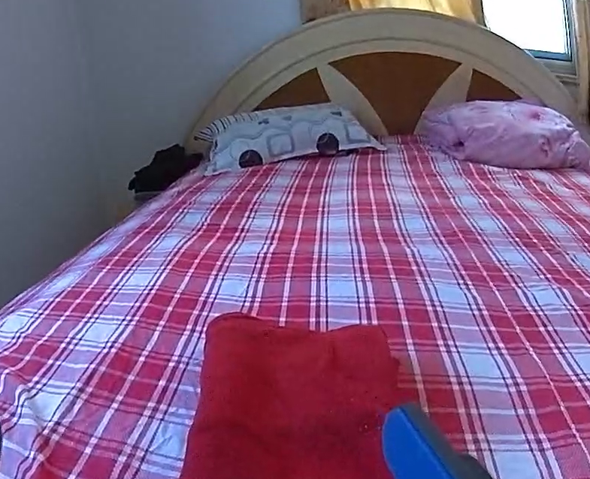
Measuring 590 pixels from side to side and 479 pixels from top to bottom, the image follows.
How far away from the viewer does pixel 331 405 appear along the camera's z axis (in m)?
0.391

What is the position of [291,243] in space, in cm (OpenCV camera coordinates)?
(-0.6, 0.8, 87.2)

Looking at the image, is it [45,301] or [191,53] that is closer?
[45,301]

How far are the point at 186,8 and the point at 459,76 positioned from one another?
1.228 metres

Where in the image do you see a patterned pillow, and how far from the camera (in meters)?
(285,134), 1.529 meters

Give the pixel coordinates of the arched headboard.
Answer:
(391,57)

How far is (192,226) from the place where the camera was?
1.006 metres

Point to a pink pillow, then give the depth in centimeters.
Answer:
(503,132), 141.9 centimeters

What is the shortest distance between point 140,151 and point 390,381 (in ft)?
6.520

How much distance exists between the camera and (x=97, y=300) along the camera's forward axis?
68.1 centimetres

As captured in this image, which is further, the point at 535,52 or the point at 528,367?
the point at 535,52

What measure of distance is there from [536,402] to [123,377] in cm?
48.1

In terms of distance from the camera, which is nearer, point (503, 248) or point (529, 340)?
point (529, 340)

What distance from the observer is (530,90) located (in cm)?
173.0

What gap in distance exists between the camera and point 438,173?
131.9 cm

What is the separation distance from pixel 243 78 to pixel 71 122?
80.6cm

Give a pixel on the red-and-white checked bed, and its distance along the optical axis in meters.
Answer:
(540, 289), 0.664 meters

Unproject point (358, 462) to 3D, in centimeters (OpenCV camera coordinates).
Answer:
(5.8, 17.5, 33.8)

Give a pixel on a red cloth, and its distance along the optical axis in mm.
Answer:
(293, 417), 387 mm

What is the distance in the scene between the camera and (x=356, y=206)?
1.068 meters

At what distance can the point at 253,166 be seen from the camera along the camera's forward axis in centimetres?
150.3

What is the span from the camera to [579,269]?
72.6cm
